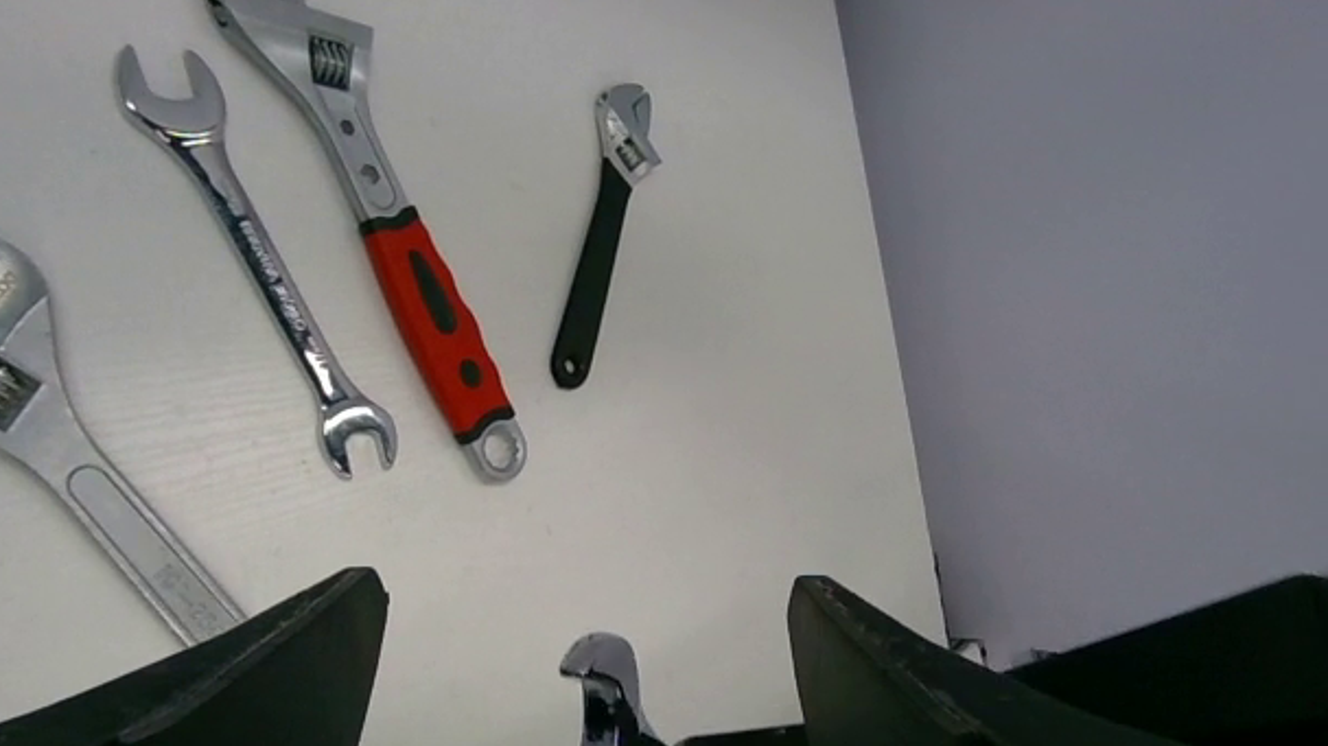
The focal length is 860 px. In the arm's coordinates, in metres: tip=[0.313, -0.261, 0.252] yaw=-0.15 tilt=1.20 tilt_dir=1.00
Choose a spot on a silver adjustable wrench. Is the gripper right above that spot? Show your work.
Silver adjustable wrench: pixel (27, 425)
Where the gripper would land: (157, 599)
Error right in the picture ≈ -0.046 m
Error up in the picture ≈ 0.056 m
Picture right, in the arm's axes = (cos(yaw), sin(yaw)) = (cos(-0.15), sin(-0.15)) = (0.989, -0.149)
Picture up, in the arm's axes = (-sin(yaw), cos(yaw)) = (0.149, 0.989)
Move = error right · picture right + error up · picture up = -0.046 · (0.989, -0.149) + 0.056 · (0.149, 0.989) = (-0.037, 0.062) m
Goal = tip + move = (0.313, -0.261) + (-0.037, 0.062) = (0.276, -0.199) m
Length of the move = √((-0.037)² + 0.062²) = 0.072 m
Lined up (within 0.02 m)? 0.072 ≥ 0.02, so no
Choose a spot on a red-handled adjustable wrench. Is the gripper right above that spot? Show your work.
Red-handled adjustable wrench: pixel (418, 305)
Where the gripper would land: (157, 599)
Error right in the picture ≈ 0.094 m
Error up in the picture ≈ 0.129 m
Picture right, in the arm's axes = (cos(yaw), sin(yaw)) = (cos(-0.15), sin(-0.15)) = (0.989, -0.149)
Picture up, in the arm's axes = (-sin(yaw), cos(yaw)) = (0.149, 0.989)
Move = error right · picture right + error up · picture up = 0.094 · (0.989, -0.149) + 0.129 · (0.149, 0.989) = (0.112, 0.114) m
Goal = tip + move = (0.313, -0.261) + (0.112, 0.114) = (0.425, -0.147) m
Length of the move = √(0.112² + 0.114²) = 0.160 m
Lined up (within 0.02 m)? 0.160 ≥ 0.02, so no
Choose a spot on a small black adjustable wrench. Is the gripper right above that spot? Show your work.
Small black adjustable wrench: pixel (596, 239)
Where the gripper would land: (157, 599)
Error right in the picture ≈ 0.205 m
Error up in the picture ≈ 0.198 m
Picture right, in the arm's axes = (cos(yaw), sin(yaw)) = (cos(-0.15), sin(-0.15)) = (0.989, -0.149)
Picture up, in the arm's axes = (-sin(yaw), cos(yaw)) = (0.149, 0.989)
Move = error right · picture right + error up · picture up = 0.205 · (0.989, -0.149) + 0.198 · (0.149, 0.989) = (0.232, 0.165) m
Goal = tip + move = (0.313, -0.261) + (0.232, 0.165) = (0.545, -0.096) m
Length of the move = √(0.232² + 0.165²) = 0.285 m
Lined up (within 0.02 m)? 0.285 ≥ 0.02, so no
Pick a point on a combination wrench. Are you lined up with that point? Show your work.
Combination wrench: pixel (259, 252)
Where the gripper would land: (157, 599)
Error right in the picture ≈ 0.026 m
Error up in the picture ≈ 0.137 m
Picture right, in the arm's axes = (cos(yaw), sin(yaw)) = (cos(-0.15), sin(-0.15)) = (0.989, -0.149)
Picture up, in the arm's axes = (-sin(yaw), cos(yaw)) = (0.149, 0.989)
Move = error right · picture right + error up · picture up = 0.026 · (0.989, -0.149) + 0.137 · (0.149, 0.989) = (0.046, 0.132) m
Goal = tip + move = (0.313, -0.261) + (0.046, 0.132) = (0.359, -0.129) m
Length of the move = √(0.046² + 0.132²) = 0.140 m
Lined up (within 0.02 m)? 0.140 ≥ 0.02, so no
